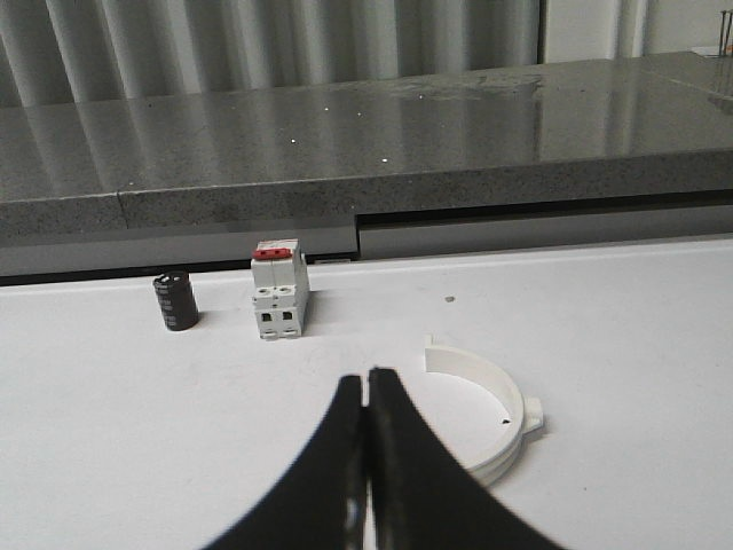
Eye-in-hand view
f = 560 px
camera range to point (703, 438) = 13.5 inches
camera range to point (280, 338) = 18.9 inches
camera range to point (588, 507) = 12.1 inches
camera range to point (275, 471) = 13.7 inches
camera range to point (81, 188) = 22.7 inches
